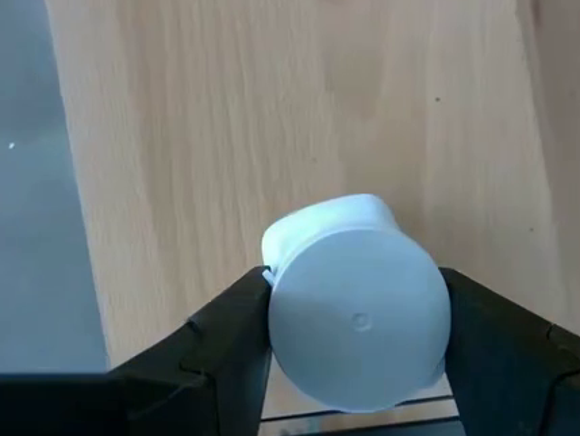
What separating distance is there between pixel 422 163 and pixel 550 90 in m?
0.194

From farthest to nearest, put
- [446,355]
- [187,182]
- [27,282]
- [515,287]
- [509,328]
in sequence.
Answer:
[27,282], [187,182], [515,287], [446,355], [509,328]

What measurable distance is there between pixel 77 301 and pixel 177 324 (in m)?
1.038

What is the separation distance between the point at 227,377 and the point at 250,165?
4.96 inches

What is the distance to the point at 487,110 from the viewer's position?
0.167m

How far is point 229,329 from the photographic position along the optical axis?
0.073 meters

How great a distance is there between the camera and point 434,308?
0.290 feet

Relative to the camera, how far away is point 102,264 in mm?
197

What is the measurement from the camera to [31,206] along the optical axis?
1.105 metres

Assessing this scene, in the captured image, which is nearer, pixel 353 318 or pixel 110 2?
pixel 353 318

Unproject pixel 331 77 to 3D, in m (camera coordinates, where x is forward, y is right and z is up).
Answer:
(0.177, 0.017, 0.057)

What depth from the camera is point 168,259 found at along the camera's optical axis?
0.191 m

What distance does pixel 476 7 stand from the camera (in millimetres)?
166

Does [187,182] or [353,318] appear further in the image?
[187,182]

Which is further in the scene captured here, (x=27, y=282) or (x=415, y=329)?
(x=27, y=282)

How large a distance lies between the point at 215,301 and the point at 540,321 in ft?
0.194

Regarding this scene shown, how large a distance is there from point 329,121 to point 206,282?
0.277 ft

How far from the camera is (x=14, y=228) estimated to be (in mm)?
1112

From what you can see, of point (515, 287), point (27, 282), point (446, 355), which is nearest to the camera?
point (446, 355)

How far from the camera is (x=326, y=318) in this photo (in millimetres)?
90

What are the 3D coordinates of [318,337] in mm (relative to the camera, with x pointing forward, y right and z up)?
(90, 6, -25)

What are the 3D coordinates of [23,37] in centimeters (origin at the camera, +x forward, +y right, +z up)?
(109.2, -64.0, 43.6)

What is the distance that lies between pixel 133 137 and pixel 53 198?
1.036 m
